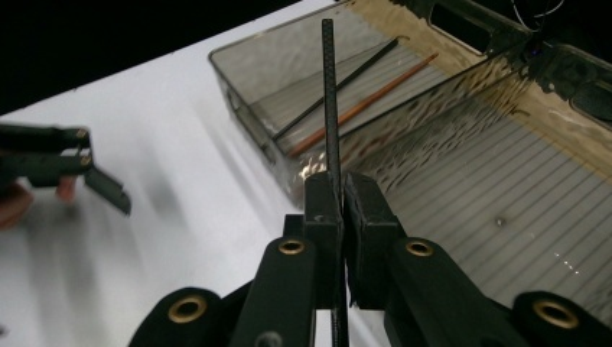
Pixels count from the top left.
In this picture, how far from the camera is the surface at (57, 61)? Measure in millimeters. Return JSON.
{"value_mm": 430}
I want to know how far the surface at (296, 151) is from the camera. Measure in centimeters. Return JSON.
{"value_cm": 31.3}
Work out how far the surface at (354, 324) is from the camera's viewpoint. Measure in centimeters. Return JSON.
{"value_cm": 22.1}
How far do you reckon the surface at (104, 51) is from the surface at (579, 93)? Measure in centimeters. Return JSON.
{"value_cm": 56.8}
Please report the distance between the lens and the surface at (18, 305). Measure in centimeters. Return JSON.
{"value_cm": 24.4}
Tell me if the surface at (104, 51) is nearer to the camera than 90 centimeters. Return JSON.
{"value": true}
